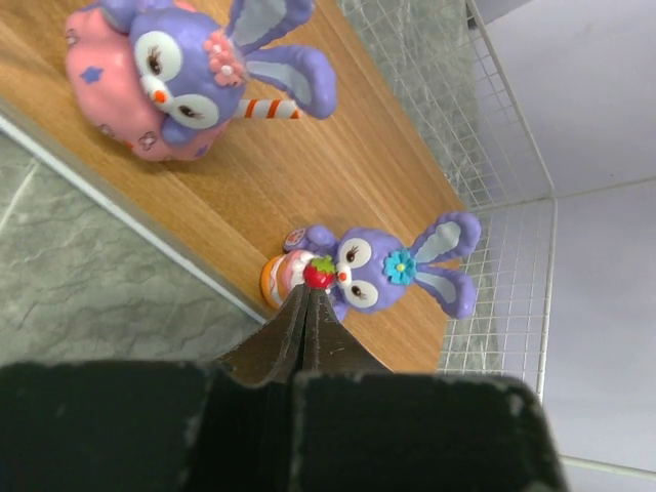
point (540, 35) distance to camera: 0.443 m
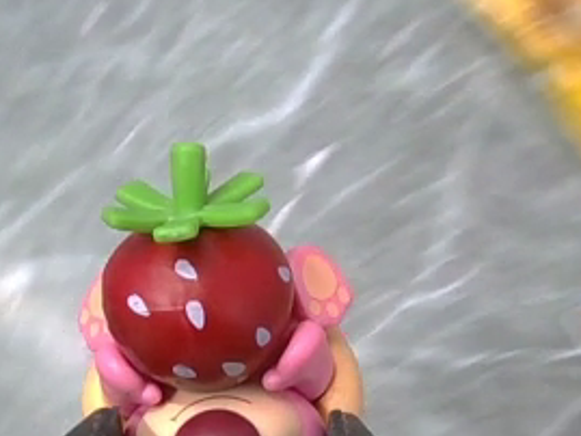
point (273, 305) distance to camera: 0.130 m
